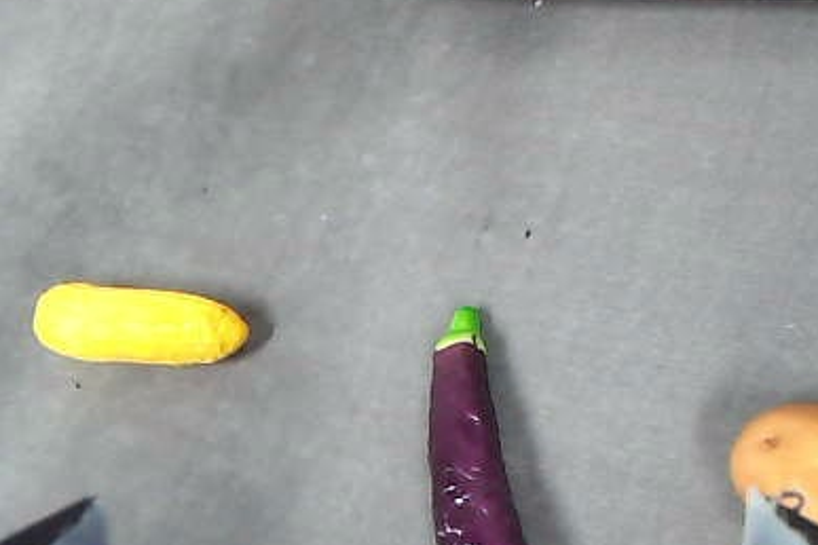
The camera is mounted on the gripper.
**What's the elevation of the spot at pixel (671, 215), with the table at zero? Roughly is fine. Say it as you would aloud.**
Zero millimetres.

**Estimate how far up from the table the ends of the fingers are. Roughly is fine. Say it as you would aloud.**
Three hundred one millimetres.

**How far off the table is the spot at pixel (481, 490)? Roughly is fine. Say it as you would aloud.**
Thirty-seven millimetres.

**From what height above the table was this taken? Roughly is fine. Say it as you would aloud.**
Four hundred twenty-seven millimetres.

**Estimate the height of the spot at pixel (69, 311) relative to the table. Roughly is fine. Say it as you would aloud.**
Forty-four millimetres.

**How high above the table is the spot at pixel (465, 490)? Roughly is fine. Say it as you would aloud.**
Thirty-eight millimetres.

